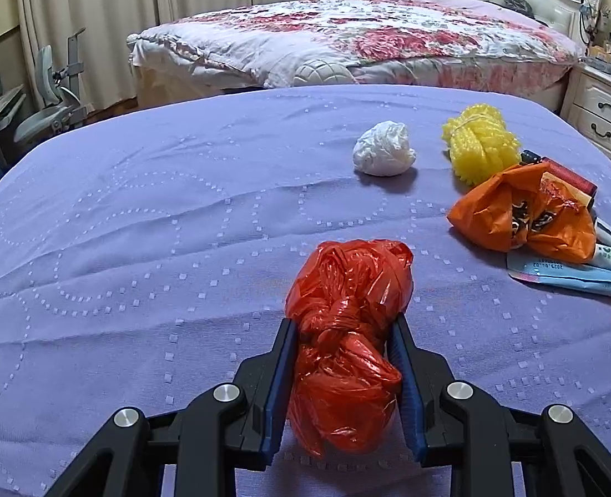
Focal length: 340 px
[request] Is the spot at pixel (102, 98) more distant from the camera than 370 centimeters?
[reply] no
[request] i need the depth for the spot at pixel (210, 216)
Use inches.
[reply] 8.6
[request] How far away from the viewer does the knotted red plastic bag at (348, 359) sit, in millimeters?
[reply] 97
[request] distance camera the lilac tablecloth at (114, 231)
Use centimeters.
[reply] 21.5
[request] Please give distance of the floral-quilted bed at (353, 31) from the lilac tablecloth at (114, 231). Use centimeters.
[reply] 64.9
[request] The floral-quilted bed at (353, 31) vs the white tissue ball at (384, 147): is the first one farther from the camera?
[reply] yes
